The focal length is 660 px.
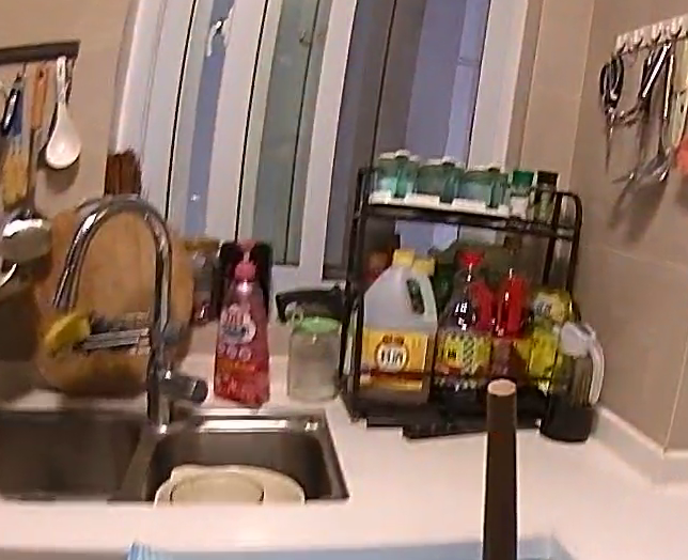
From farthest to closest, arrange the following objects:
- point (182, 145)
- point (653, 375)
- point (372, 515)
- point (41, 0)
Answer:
point (182, 145), point (41, 0), point (653, 375), point (372, 515)

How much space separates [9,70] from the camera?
1107mm

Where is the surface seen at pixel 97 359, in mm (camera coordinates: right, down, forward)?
(-442, 117, 1111)

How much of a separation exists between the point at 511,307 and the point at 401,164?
32.0 centimetres

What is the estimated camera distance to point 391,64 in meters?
1.300

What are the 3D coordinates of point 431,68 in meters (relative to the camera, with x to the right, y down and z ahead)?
(0.158, -0.440, 1.309)

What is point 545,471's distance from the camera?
898mm

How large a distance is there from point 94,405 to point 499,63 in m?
1.013

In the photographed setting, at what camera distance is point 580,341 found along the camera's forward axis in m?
1.013

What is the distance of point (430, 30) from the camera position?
4.248ft

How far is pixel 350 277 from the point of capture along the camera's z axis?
3.900 ft

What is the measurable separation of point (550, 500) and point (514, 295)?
1.417 ft

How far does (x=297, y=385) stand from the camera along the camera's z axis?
1206mm

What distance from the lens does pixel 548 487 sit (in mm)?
848

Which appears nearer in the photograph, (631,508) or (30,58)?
(631,508)

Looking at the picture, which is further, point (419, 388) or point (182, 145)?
point (182, 145)

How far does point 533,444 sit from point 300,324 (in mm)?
468
